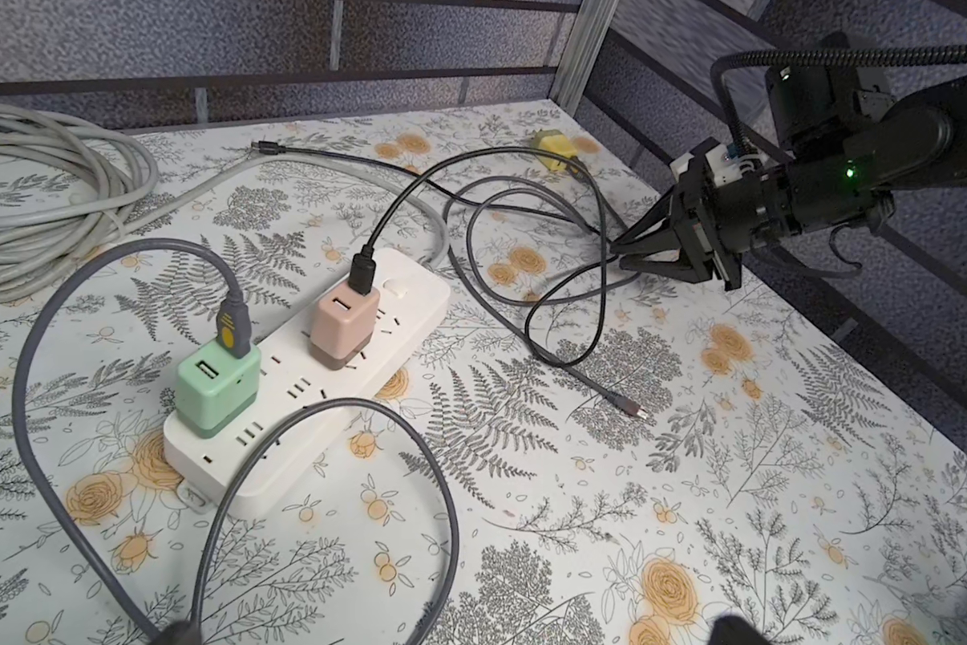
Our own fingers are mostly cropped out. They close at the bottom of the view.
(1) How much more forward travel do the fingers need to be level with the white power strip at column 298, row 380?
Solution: About 23.4 cm.
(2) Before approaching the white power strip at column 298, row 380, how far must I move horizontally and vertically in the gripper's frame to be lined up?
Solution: Left by 9.5 cm; down by 9.2 cm.
